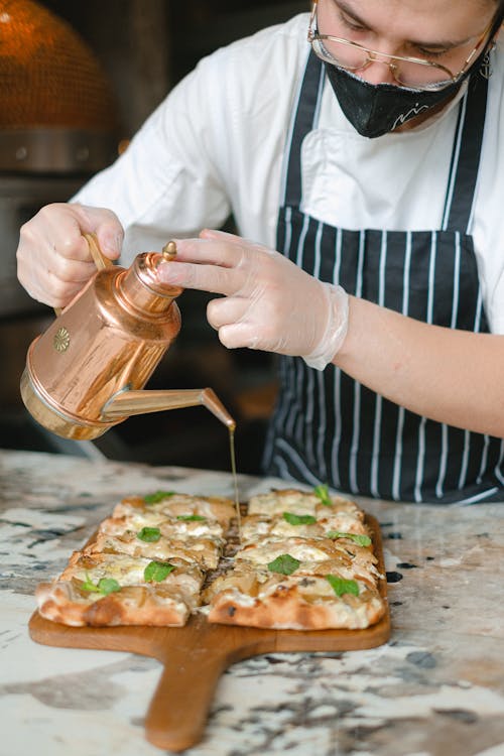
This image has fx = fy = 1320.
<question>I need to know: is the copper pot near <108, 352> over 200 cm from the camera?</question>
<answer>no</answer>
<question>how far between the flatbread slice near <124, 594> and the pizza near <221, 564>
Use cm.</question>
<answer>14</answer>
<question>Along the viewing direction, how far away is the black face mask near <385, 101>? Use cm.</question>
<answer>125</answer>
